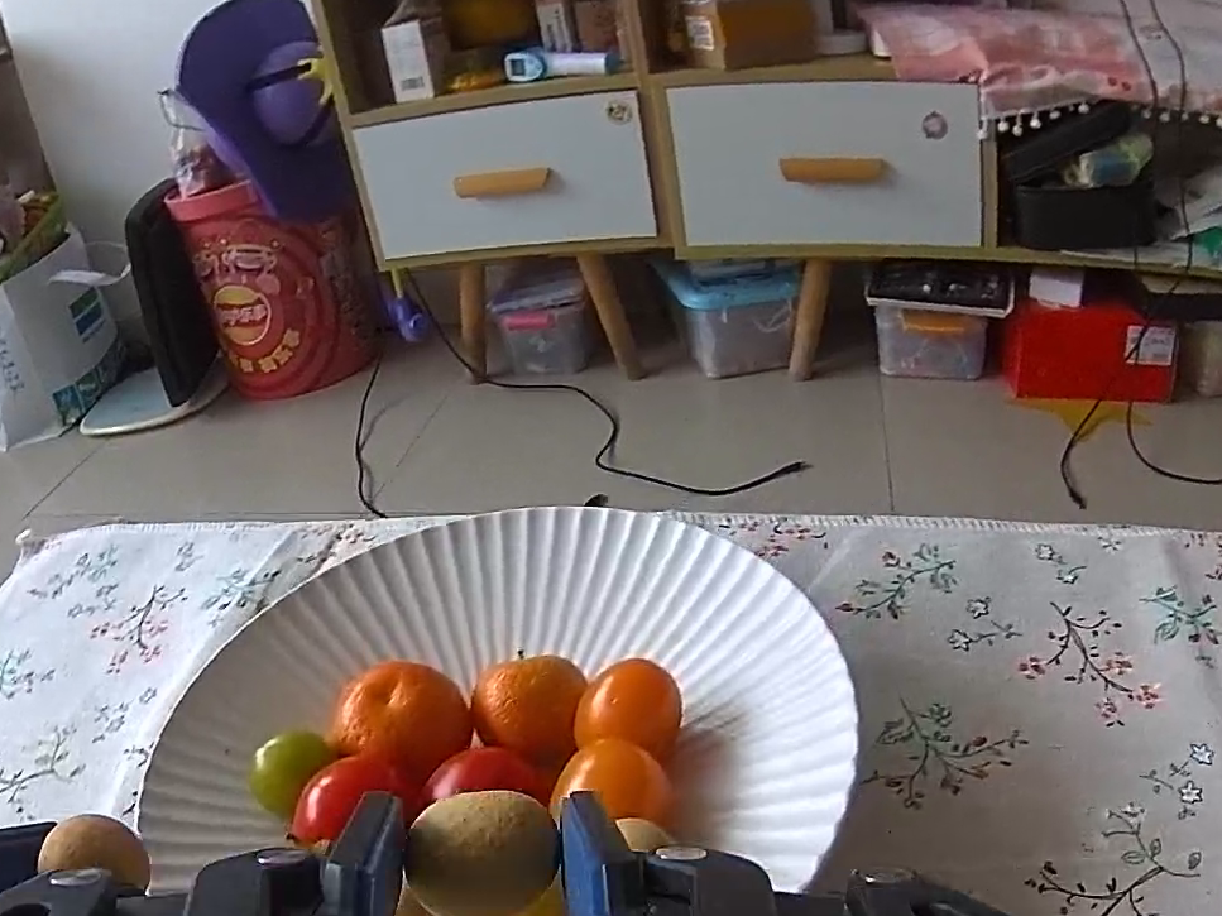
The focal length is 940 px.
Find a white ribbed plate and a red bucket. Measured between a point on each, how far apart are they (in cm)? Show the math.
White ribbed plate: at (588, 584), depth ≈ 31.9 cm
Red bucket: at (279, 282), depth ≈ 128.2 cm
Gap across the image ≈ 55.1 cm
Depth gap = 128.2 − 31.9 = 96.3 cm
Distance = √(gap across the image² + depth gap²) = √(55.1² + 96.3²) = 110.9 cm
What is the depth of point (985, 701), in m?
0.279
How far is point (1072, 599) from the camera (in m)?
0.301
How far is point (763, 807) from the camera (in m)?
0.228
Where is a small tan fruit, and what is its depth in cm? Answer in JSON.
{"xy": [483, 852], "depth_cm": 13.4}
